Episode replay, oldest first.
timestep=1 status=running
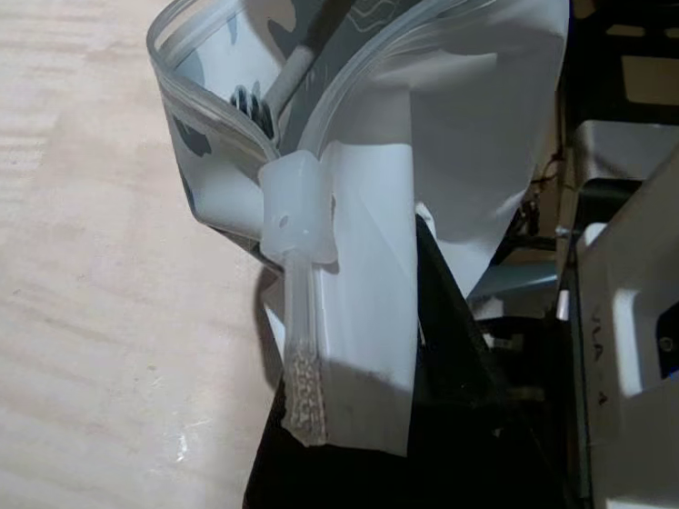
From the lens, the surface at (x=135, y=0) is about 297 mm away.
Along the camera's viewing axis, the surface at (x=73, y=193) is 248 mm out.
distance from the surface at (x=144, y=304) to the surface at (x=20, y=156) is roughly 94 mm
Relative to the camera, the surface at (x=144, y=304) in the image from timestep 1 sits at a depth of 230 mm.
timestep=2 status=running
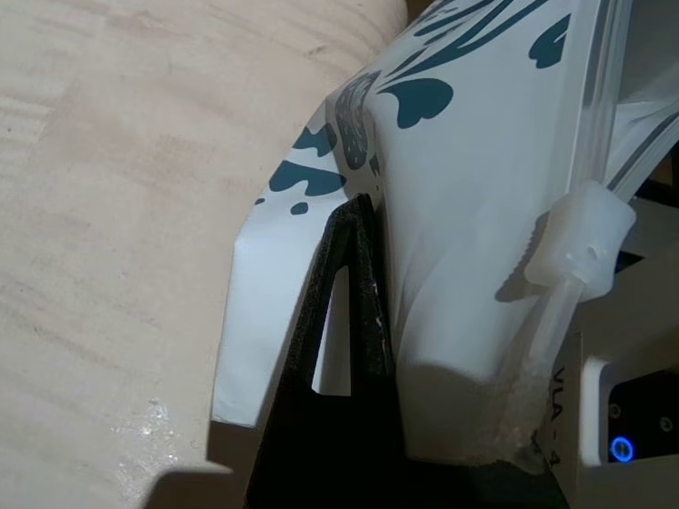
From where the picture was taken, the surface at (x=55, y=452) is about 180 mm away.
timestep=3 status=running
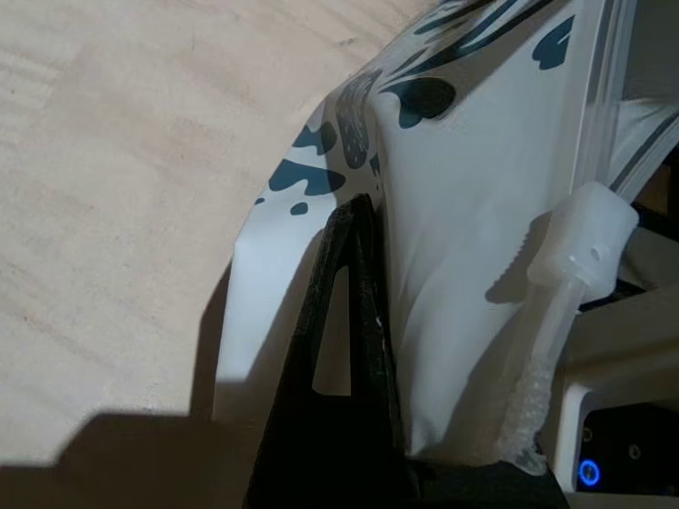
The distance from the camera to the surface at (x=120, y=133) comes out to 203 mm.
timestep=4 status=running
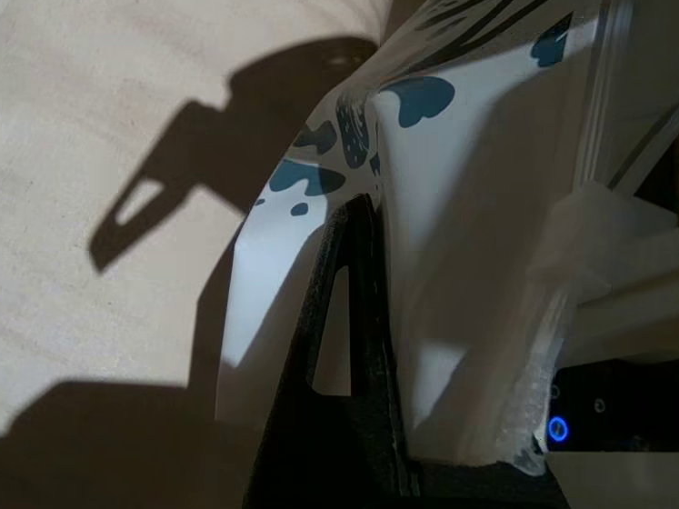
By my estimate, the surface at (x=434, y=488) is 70 mm from the camera.
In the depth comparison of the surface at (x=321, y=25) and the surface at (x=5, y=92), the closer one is the surface at (x=5, y=92).
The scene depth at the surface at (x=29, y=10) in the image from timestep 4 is 182 mm.
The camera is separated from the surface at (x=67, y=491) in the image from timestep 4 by 152 mm.
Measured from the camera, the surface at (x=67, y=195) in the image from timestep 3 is 190 mm away.
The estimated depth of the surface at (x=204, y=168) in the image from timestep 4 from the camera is 192 mm.
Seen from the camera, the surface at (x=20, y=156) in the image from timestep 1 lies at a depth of 255 mm.
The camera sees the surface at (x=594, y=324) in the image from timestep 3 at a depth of 356 mm.
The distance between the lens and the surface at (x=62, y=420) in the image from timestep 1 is 210 mm.
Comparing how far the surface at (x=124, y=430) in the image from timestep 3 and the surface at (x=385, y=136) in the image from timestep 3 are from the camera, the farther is the surface at (x=124, y=430) in the image from timestep 3.
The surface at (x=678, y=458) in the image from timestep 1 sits 266 mm from the camera.
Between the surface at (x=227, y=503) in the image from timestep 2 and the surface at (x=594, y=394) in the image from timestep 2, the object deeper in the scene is the surface at (x=594, y=394) in the image from timestep 2.
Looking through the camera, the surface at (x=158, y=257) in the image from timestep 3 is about 195 mm away.
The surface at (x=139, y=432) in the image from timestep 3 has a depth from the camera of 177 mm.
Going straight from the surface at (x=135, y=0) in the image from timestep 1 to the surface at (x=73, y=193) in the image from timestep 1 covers 117 mm.
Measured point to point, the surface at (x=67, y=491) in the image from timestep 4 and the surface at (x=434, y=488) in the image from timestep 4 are 121 mm apart.
